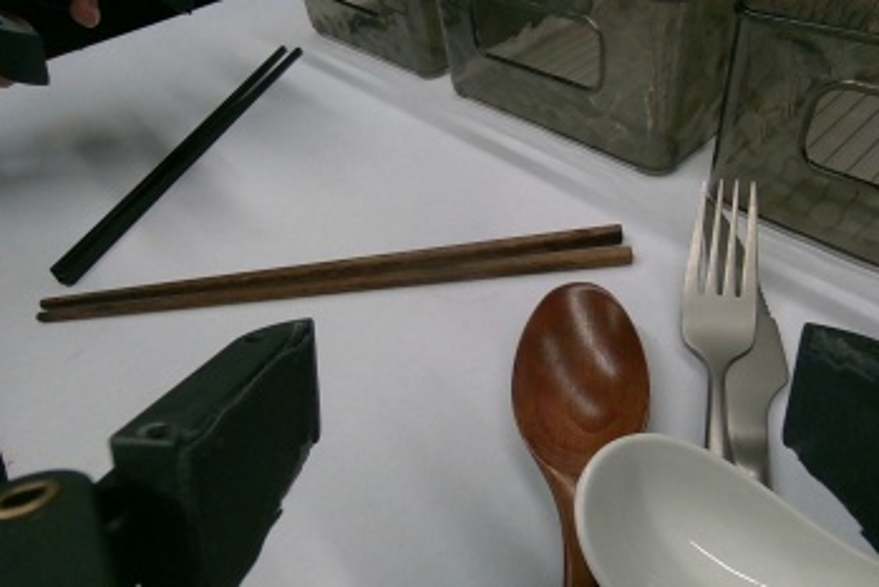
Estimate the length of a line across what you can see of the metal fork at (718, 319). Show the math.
Real size ≈ 2.3 cm
Edges: (681, 316), (753, 323)
Apparent size = sqrt((753 - 681)^2 + (323 - 316)^2) = 72 px
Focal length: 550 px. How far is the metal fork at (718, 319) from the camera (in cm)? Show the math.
Depth = focal length * real size / apparent size = 550 * 2.3 / 72 = 17.6 cm
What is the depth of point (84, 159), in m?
0.33
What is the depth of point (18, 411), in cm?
20.2
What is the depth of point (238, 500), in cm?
6.5
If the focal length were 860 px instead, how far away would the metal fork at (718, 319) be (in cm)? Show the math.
Depth = focal length * real size / apparent size = 860 * 2.3 / 72 = 27.5 cm
